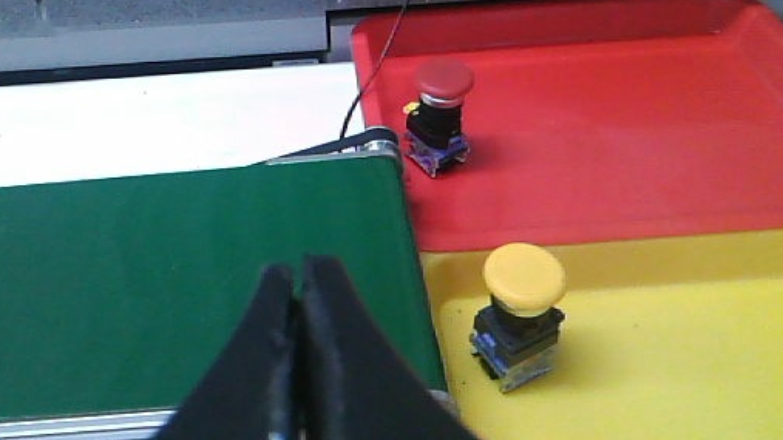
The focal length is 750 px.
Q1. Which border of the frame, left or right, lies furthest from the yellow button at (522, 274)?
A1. left

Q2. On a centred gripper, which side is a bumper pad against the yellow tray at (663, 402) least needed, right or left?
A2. left

